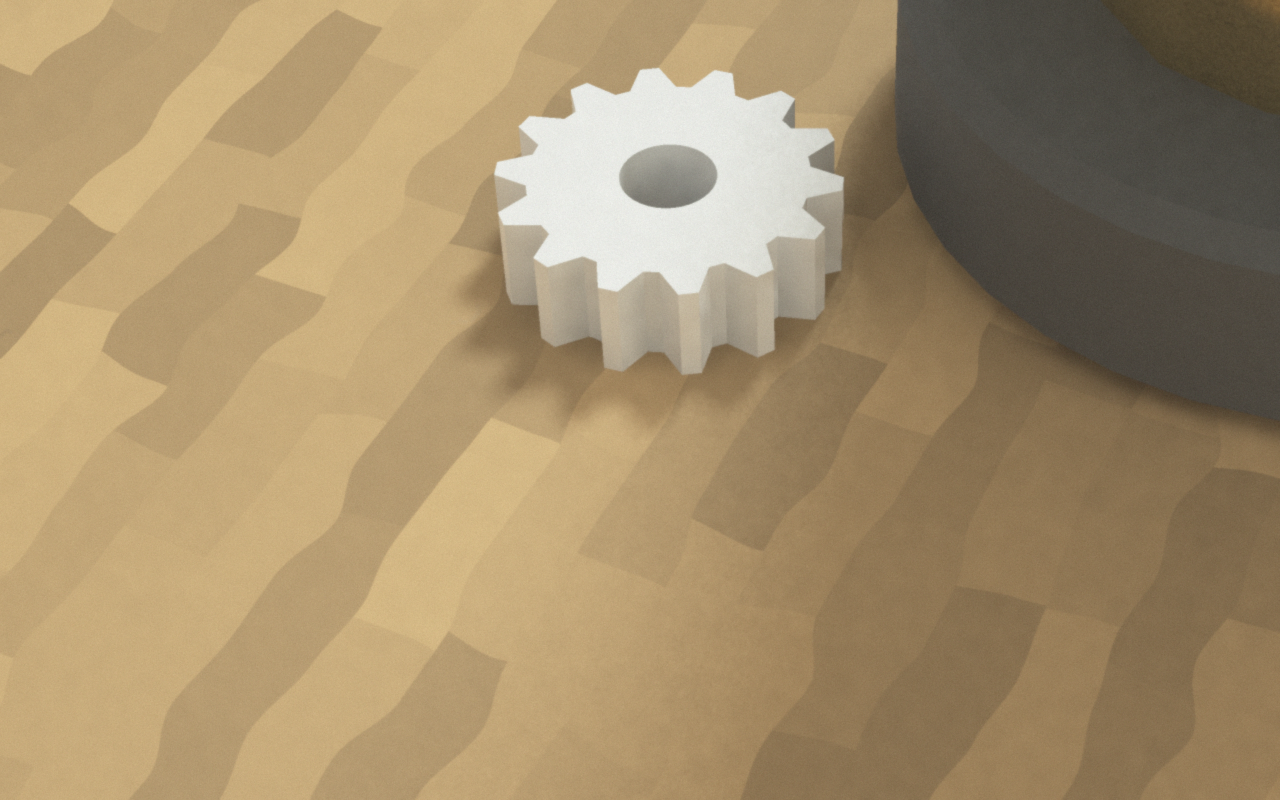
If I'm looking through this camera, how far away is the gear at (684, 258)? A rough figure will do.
About 0.38 m

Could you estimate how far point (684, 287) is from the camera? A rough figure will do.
About 0.38 m

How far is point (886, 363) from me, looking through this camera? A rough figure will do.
About 0.39 m

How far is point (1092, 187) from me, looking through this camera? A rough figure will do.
About 0.37 m

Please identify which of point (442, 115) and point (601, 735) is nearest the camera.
Point (601, 735)

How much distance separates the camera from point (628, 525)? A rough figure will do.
About 0.37 m

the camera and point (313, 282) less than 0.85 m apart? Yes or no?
Yes

